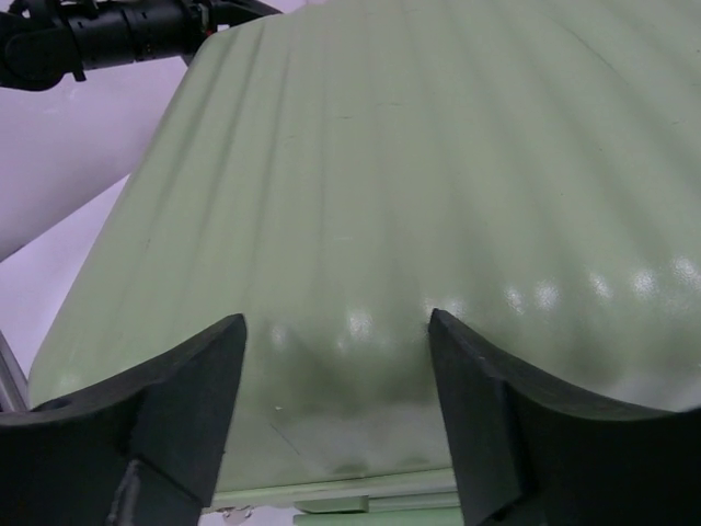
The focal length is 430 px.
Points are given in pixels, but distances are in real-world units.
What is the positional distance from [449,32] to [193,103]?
0.194 metres

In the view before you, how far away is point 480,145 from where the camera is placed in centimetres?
21.9

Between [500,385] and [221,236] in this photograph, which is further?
[221,236]

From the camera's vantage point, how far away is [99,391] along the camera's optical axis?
0.085 meters

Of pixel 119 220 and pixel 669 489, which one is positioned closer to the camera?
pixel 669 489

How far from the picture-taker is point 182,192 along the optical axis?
254mm

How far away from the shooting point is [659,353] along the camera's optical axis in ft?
0.488

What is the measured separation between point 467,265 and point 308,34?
0.277 metres

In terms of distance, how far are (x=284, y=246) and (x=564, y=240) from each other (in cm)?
11.8

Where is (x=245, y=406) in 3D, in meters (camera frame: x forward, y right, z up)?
(0.165, -0.039, -0.054)

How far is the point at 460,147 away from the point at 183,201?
6.10 inches

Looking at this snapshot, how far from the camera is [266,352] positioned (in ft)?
0.548

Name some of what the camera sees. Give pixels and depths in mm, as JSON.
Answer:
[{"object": "luggage", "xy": [438, 143], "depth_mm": 226}]

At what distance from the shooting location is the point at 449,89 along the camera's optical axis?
0.841 feet

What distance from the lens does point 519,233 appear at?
0.178 m

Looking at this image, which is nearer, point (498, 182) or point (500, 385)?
point (500, 385)

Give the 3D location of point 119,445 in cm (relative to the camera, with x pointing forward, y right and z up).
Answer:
(7.0, -3.7, -2.9)

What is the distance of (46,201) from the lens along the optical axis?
2.225 feet
